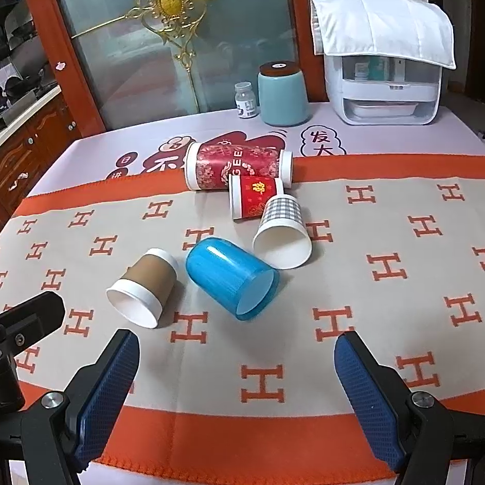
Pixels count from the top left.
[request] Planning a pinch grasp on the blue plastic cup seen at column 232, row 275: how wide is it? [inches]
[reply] 2.7
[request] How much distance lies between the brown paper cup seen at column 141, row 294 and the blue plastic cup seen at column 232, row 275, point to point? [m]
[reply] 0.111
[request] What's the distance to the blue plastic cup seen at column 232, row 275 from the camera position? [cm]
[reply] 35.7
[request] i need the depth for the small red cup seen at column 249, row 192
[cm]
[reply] 45.4
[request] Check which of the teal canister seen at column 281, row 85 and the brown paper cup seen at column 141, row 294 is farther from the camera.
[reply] teal canister
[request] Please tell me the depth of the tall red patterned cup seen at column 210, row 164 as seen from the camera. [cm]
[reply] 50.4
